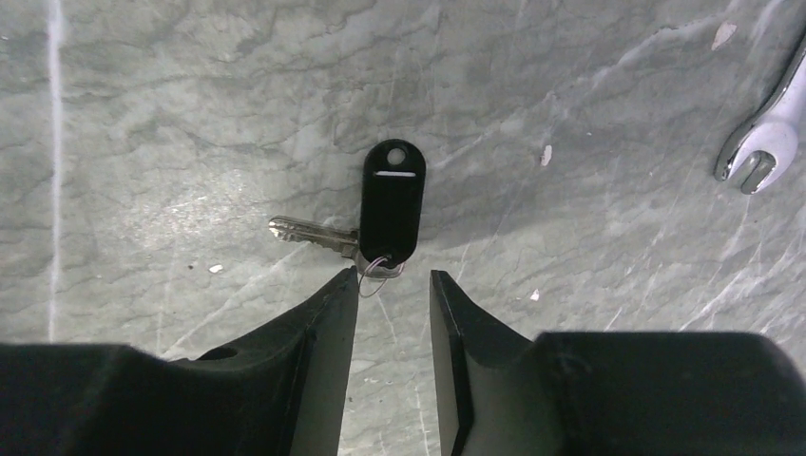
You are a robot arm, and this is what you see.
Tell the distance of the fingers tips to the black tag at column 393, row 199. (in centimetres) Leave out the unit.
2.8

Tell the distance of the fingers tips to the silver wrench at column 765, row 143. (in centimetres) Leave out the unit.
16.0

